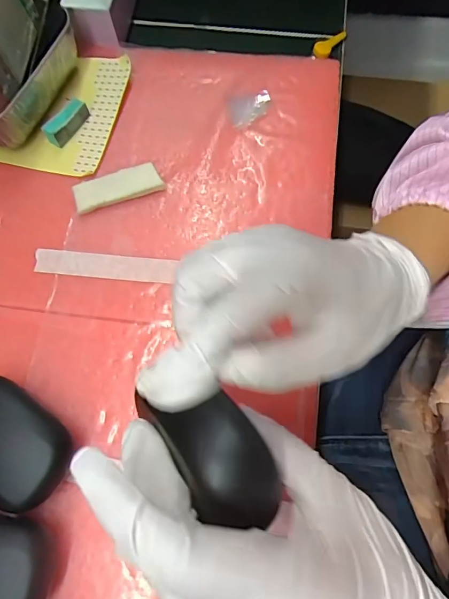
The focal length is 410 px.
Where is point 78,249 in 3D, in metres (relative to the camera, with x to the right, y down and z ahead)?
(-0.113, -0.039, 0.314)

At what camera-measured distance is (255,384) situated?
173 millimetres

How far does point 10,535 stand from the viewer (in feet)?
0.755

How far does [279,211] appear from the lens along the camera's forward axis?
1.055 ft

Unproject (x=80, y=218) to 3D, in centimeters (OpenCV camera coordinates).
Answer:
(-11.3, -6.4, 32.0)

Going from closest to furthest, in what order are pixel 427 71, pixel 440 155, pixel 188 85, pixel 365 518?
pixel 365 518, pixel 440 155, pixel 188 85, pixel 427 71

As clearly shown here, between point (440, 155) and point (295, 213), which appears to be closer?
point (440, 155)

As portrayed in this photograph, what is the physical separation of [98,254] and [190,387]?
0.605ft

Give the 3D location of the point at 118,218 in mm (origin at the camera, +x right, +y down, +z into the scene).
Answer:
(-84, -64, 321)

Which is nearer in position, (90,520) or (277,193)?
(90,520)

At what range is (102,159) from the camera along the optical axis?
1.110 ft

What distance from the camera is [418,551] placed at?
10.64 inches

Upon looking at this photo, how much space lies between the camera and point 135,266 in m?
0.309

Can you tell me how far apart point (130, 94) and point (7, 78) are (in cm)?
9.7

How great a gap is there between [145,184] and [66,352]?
5.54 inches

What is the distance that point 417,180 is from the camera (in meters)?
0.261

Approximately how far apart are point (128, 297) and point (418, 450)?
224 mm

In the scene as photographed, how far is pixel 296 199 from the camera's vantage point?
0.327 metres

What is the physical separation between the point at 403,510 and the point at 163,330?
21.1cm

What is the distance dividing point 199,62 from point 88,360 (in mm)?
279

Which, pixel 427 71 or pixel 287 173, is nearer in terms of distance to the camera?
pixel 287 173

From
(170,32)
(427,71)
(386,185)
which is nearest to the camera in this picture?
(386,185)

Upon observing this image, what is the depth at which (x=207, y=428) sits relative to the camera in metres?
0.160
